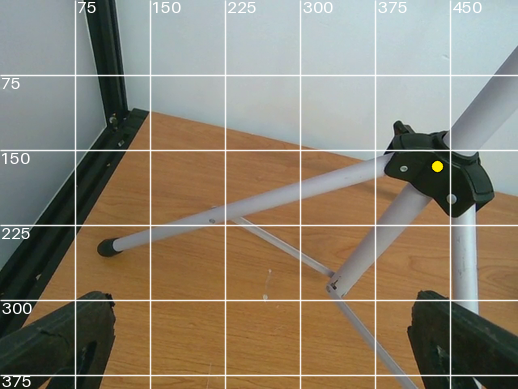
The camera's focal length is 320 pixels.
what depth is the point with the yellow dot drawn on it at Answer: 182mm
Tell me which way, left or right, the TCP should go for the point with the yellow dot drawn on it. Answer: Right
